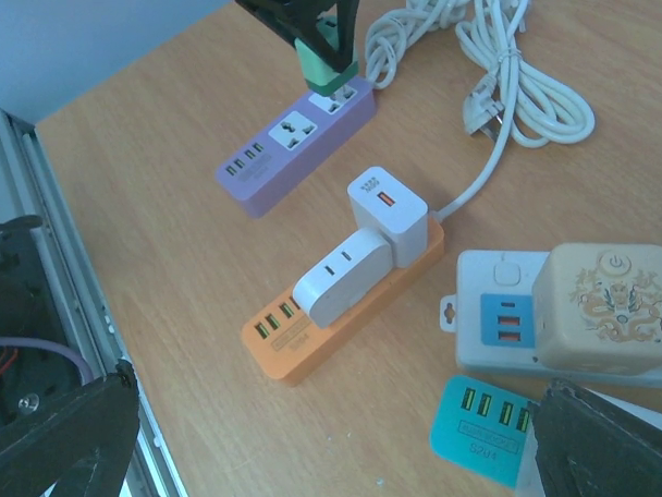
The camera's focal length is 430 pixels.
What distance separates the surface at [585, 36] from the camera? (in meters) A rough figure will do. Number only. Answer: 0.39
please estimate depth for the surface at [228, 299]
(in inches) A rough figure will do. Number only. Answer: 14
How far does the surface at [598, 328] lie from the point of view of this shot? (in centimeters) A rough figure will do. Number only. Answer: 20
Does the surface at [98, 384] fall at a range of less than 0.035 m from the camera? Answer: no
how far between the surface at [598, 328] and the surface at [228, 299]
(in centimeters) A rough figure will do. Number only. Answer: 26
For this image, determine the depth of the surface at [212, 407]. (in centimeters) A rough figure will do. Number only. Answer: 31
